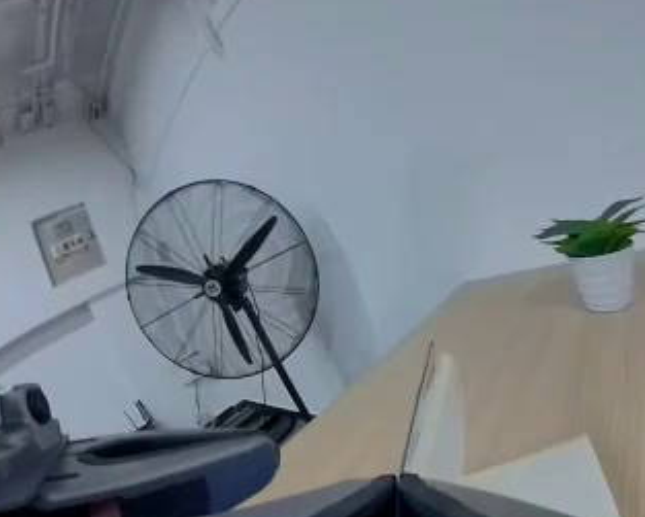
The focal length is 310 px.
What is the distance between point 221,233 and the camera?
117.3 cm

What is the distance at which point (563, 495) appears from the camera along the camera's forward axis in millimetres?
140

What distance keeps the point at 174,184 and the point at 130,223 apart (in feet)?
2.682

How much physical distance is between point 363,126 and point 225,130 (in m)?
0.786

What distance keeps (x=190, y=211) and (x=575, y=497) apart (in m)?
1.269

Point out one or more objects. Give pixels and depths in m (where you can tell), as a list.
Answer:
- black pedestal fan [225,272]: 1.164 m
- blue-covered notebook [417,398]
- white pot [602,254]: 0.339 m

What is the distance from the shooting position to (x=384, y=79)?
0.847 meters

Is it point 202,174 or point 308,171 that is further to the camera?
point 202,174

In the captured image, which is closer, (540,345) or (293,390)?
(540,345)

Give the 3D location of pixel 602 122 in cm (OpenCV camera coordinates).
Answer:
(56.5, -33.0, 49.0)

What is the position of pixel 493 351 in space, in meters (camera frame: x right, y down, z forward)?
(0.253, 0.134, 0.402)

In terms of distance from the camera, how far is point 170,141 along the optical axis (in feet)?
6.253

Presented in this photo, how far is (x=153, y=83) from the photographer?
1.879m

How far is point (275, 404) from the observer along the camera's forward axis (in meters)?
2.194

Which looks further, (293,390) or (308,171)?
(293,390)

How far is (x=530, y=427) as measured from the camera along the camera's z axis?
22.6cm

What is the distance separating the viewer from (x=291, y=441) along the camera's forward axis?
0.416m

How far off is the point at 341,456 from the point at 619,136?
31.72 inches
